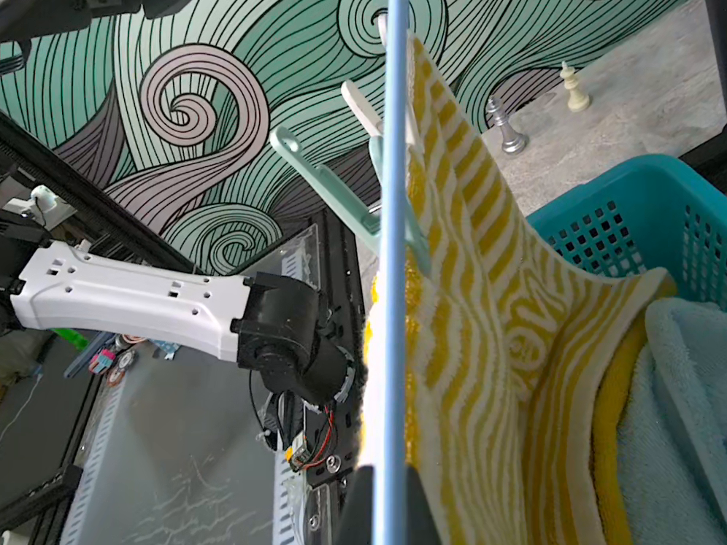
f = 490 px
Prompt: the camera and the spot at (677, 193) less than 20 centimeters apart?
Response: No.

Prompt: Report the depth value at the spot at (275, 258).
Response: 78.3 centimeters.

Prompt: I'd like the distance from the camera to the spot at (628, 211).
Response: Maybe 38.8 centimeters.

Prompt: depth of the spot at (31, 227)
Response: Around 44.1 centimeters.

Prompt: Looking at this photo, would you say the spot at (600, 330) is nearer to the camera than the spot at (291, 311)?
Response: Yes.

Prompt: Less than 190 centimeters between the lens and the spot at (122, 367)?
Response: Yes.

